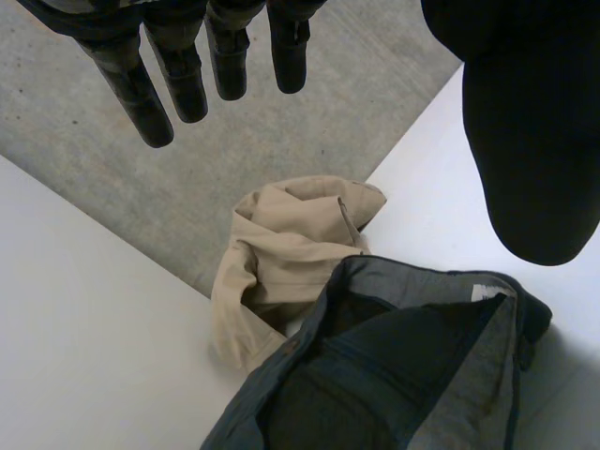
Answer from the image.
- Tell me if pixel x=158, y=391 is farther away than pixel x=563, y=436. Write 1 for yes and 0 for no.
- 1
- I want to know how far the tan garment at x=282, y=254 is from the camera. Answer in centimetres.
- 42.4 cm.
- Pixel x=471, y=418 is less than 7 cm from camera, true? Write 1 for yes and 0 for no.
- 0
- Which one is farther, camera-wise: pixel x=409, y=316 or pixel x=454, y=426?
- I think pixel x=409, y=316.
